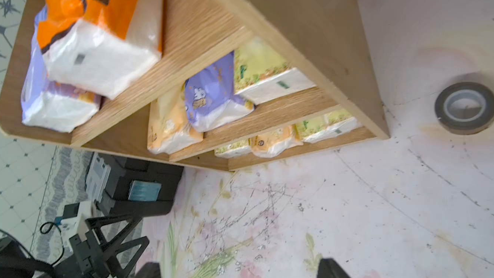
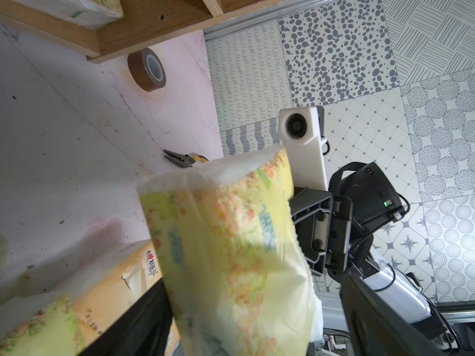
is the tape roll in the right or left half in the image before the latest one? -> right
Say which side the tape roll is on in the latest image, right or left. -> left
